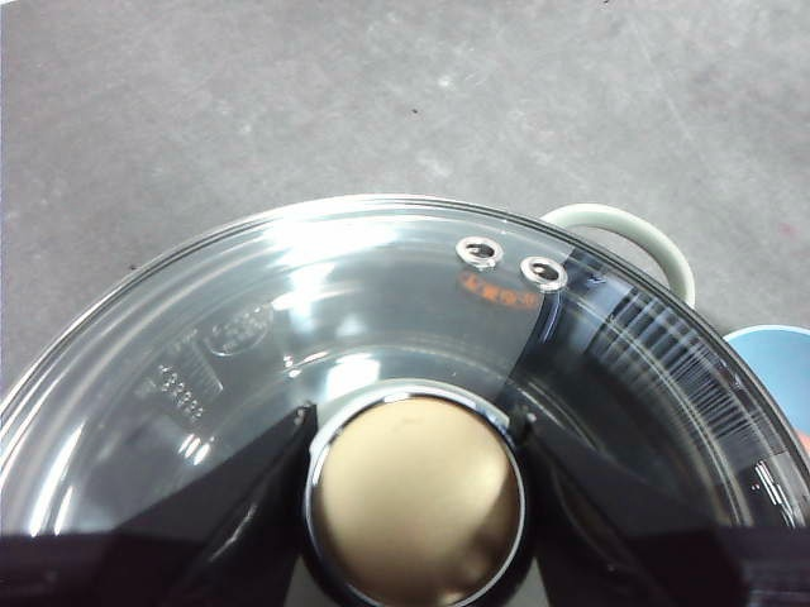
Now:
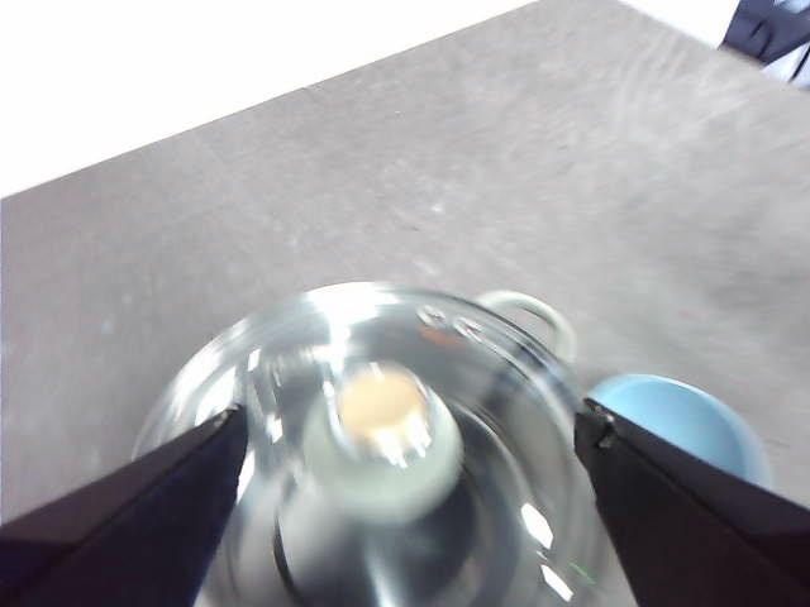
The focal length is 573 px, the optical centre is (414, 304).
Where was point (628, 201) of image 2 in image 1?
[698, 73]
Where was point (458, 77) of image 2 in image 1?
out of view
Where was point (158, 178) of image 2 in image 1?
[54, 41]
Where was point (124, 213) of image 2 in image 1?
[7, 90]
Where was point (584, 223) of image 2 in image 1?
[642, 103]
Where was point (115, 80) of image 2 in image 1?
out of view
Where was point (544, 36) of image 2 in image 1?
out of view
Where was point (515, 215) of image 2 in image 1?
[551, 92]
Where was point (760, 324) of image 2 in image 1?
out of view
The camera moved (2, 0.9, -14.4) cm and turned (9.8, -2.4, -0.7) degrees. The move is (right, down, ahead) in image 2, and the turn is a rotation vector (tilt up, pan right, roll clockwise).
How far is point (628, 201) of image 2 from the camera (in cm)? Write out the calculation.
In image 1: (698, 73)
Lens distortion: small
Corrected for the turn = (698, 73) rotated by (-9.8, 2.4, 0.7) degrees = (715, 180)
Disparity in x = 715 - 628 = 87 px
Pixels from centre = 715 - 414 = 301 px
Depth = (focal length × move right - pixels from centre × move ahead) / disparity = (573 × 2 - 301 × (-14.4)) / 87 = (1146 - (-4334.4)) / 87 = 5480.4 / 87 = 63.0 cm
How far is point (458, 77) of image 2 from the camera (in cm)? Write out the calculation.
In image 1: out of view, so can't triangulate
Depth by eye ≈ 78.7 cm
